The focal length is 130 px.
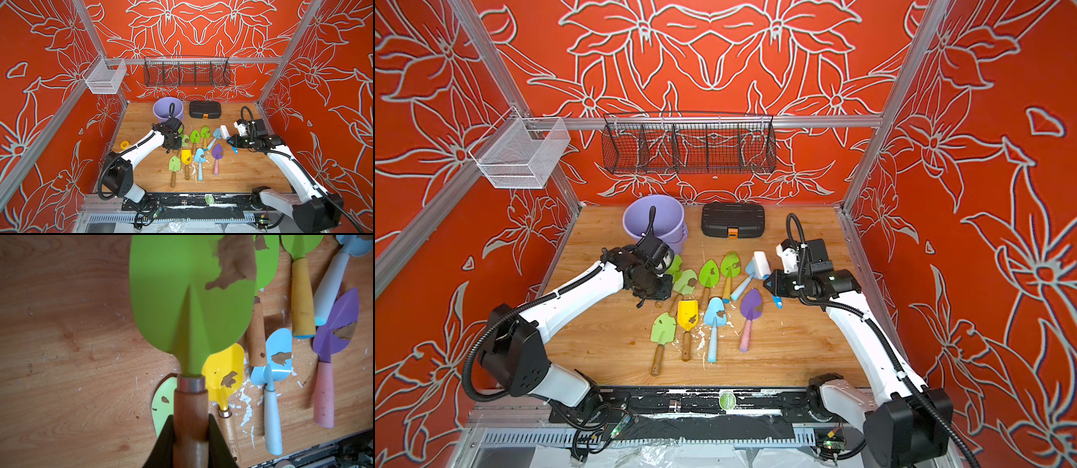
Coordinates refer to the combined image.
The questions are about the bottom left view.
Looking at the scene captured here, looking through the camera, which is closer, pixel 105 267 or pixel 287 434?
pixel 105 267

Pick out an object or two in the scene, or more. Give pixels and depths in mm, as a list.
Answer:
- green trowel [181,295]: 81 mm

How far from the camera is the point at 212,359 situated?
185 mm

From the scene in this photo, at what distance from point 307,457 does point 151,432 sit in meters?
0.345

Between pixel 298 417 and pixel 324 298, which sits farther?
pixel 298 417

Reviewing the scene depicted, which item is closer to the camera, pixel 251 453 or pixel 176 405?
pixel 176 405

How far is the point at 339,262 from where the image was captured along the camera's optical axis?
189 mm

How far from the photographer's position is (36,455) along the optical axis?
0.185 metres

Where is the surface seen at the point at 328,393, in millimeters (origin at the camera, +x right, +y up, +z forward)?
(234, -73, 219)

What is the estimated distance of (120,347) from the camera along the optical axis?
175mm

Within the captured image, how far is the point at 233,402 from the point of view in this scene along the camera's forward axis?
22.3 centimetres

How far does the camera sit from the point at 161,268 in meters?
0.081

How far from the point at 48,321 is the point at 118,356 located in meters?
0.085

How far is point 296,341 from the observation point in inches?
8.63

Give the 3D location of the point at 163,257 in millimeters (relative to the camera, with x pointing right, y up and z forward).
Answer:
(-16, 52, 80)

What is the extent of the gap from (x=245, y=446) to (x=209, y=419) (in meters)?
0.239

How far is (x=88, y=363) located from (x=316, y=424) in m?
0.427

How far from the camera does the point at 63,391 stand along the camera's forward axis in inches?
6.86
